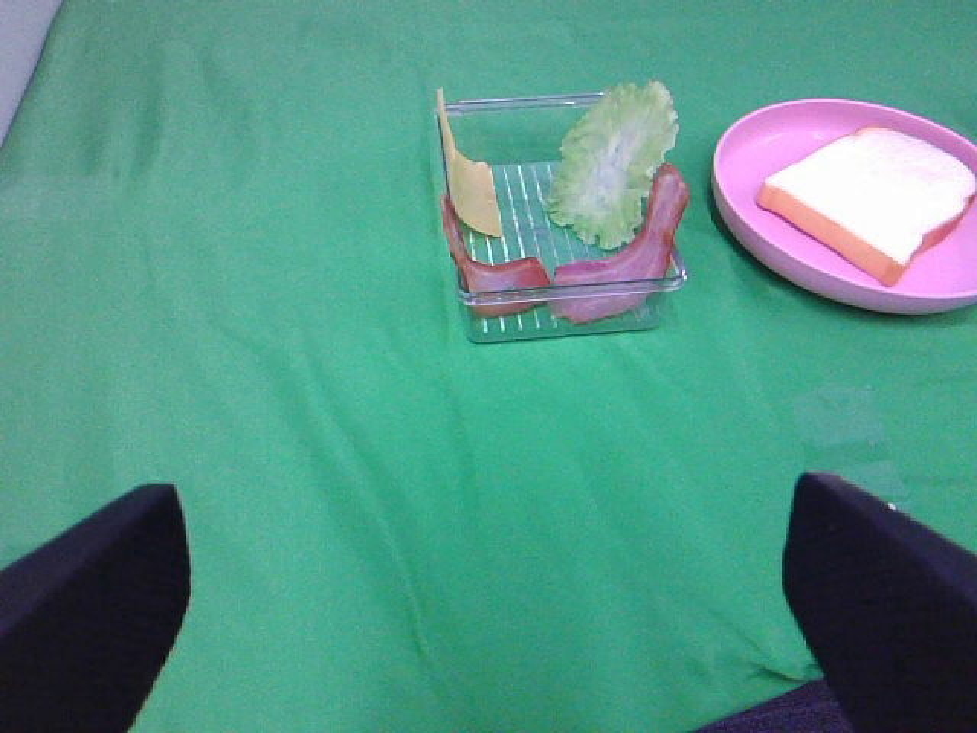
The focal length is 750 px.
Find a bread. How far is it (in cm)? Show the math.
Pixel: (877, 194)
Edges: (811, 152), (944, 236)
Apparent size = sqrt((944 - 811)^2 + (236 - 152)^2) = 157 px
Real size ≈ 10.5 cm
Distance = focal length * real size / apparent size = 750 * 10.5 / 157 = 50.2 cm
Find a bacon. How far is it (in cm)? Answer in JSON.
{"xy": [643, 260], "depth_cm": 48.2}
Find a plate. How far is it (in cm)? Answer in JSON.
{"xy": [774, 136], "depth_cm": 58.3}
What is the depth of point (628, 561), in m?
0.377
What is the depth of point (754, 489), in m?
0.404
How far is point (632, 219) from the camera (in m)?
0.496
